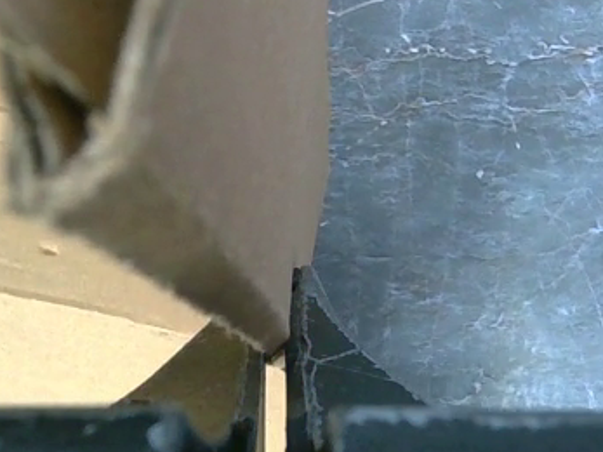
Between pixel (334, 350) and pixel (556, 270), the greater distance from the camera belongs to pixel (556, 270).
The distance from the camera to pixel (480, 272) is 0.235 m.
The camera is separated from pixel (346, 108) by 0.247 m.
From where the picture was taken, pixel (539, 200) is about 0.231 m away.
